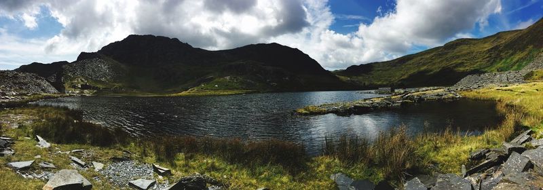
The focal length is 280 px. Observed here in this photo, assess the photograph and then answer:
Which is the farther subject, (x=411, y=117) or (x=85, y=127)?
(x=411, y=117)

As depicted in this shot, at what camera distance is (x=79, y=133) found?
85.3ft

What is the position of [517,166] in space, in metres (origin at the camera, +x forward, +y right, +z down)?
(12.89, 11.27, 3.28)

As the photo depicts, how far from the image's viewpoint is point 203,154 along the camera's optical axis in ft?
72.6

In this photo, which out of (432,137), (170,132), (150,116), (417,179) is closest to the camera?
(417,179)

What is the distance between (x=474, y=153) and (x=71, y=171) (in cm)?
2266

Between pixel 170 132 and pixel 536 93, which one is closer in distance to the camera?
pixel 170 132

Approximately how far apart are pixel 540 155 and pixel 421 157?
6355 millimetres

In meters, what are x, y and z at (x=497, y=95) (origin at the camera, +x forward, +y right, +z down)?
(64.81, 51.99, 0.08)

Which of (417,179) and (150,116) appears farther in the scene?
(150,116)

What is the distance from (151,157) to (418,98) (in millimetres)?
75851

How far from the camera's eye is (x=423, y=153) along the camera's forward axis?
1983 cm

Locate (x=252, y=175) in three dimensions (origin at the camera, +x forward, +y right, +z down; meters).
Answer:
(17.97, -1.19, 5.14)

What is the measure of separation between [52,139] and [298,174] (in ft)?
70.1

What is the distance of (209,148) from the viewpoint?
901 inches

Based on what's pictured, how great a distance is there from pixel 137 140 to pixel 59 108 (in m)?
41.6

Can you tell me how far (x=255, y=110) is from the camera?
76.0 metres

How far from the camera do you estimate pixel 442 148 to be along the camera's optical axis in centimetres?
2052

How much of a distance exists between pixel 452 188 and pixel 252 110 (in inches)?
2539

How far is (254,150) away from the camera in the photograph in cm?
2144

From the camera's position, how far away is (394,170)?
16.6m

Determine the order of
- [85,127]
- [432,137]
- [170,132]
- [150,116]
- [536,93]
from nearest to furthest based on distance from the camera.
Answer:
[432,137] < [85,127] < [170,132] < [536,93] < [150,116]

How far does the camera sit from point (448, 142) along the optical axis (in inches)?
866
